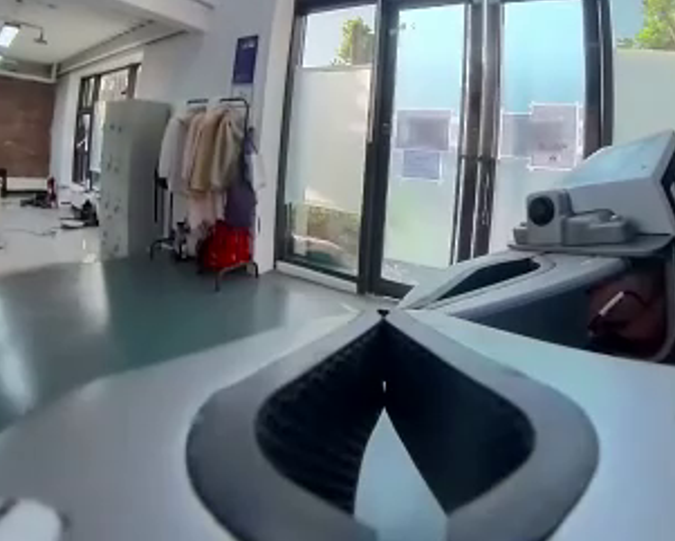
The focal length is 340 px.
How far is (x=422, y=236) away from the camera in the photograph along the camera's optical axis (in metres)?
2.54

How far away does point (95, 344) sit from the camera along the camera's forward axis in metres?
1.86

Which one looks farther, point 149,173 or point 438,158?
point 149,173

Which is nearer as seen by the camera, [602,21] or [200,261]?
[602,21]

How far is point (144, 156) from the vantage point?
130.15 inches

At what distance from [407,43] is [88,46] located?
18.027 feet

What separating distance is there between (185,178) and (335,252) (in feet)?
4.54

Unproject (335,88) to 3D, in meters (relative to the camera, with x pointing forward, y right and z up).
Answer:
(2.592, -0.048, 1.516)

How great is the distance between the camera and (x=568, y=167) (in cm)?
185.0

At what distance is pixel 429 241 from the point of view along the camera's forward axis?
2517 mm

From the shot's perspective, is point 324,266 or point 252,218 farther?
point 324,266

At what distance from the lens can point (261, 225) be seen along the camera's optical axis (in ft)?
10.01

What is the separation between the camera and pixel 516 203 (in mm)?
2106

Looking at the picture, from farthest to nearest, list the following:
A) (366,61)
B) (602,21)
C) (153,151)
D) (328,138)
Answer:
1. (153,151)
2. (328,138)
3. (366,61)
4. (602,21)

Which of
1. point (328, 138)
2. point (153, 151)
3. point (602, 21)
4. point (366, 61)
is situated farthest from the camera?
point (153, 151)

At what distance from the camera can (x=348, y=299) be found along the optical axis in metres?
2.78

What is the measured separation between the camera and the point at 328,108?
2678 mm

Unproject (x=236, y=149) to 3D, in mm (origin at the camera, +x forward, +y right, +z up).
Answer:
(2571, -829, 923)

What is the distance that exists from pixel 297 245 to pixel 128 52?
3835mm

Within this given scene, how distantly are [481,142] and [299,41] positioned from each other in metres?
1.94

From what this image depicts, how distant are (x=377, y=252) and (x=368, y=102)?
122.3 cm

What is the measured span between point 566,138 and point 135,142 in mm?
3935

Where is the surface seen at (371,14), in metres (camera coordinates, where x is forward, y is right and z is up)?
(2.223, 0.236, 2.058)
